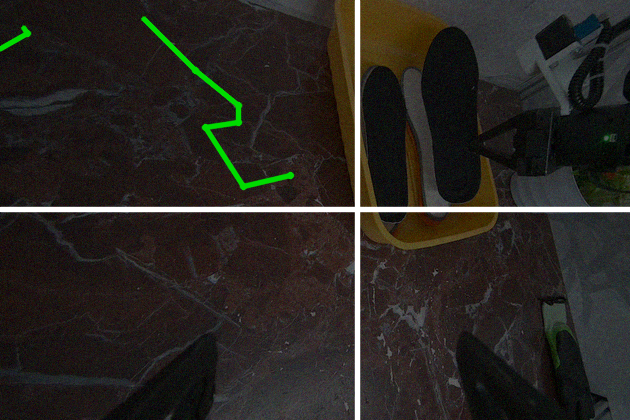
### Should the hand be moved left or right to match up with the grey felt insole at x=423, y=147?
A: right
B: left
A

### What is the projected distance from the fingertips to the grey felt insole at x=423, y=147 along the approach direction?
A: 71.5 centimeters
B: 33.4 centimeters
B

